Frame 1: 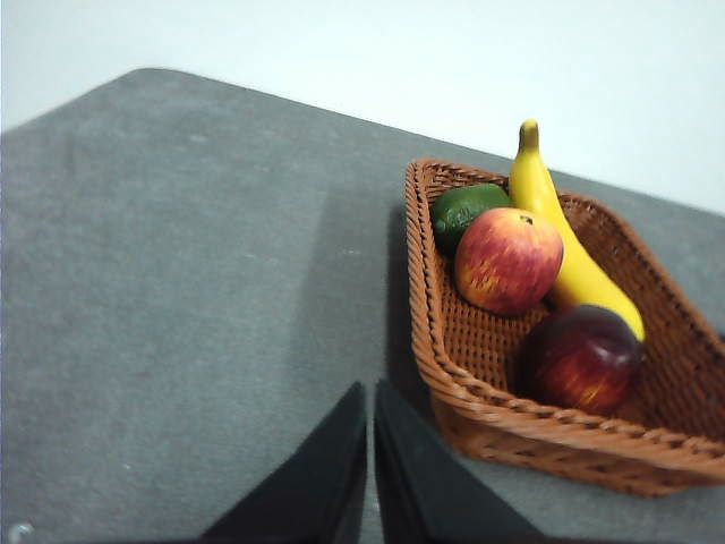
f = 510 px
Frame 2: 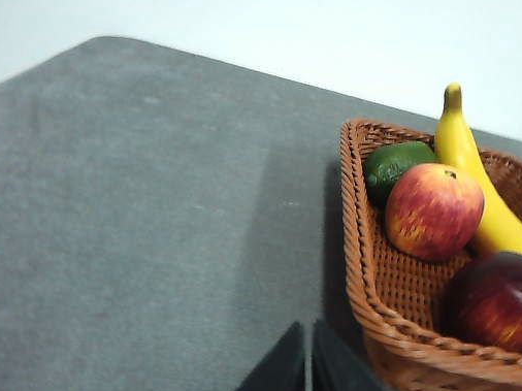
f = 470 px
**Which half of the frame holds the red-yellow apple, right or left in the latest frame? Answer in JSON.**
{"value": "right"}

